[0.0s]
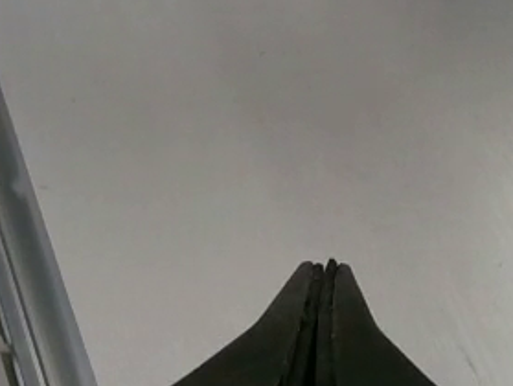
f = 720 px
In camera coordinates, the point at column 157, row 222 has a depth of 34.7 cm.
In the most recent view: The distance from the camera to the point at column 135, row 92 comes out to 36.9 cm.
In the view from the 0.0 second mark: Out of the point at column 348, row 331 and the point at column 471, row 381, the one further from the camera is the point at column 471, row 381.
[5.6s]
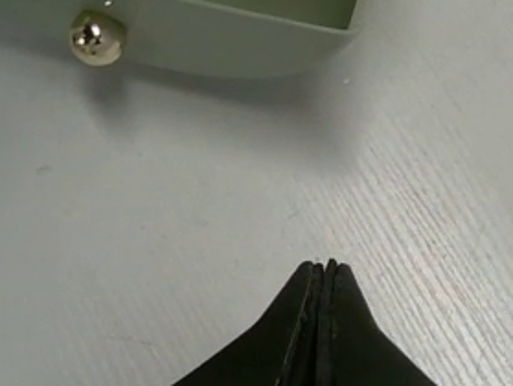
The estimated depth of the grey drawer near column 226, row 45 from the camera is 29.4 cm.
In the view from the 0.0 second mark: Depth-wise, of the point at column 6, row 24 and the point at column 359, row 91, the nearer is the point at column 359, row 91.
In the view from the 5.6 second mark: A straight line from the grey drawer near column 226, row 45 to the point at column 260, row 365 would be 21.8 cm long.
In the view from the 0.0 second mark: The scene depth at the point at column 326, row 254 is 31.2 cm.
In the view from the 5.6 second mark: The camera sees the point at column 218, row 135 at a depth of 35.5 cm.
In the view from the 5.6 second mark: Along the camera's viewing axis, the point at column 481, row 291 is 31.6 cm out.
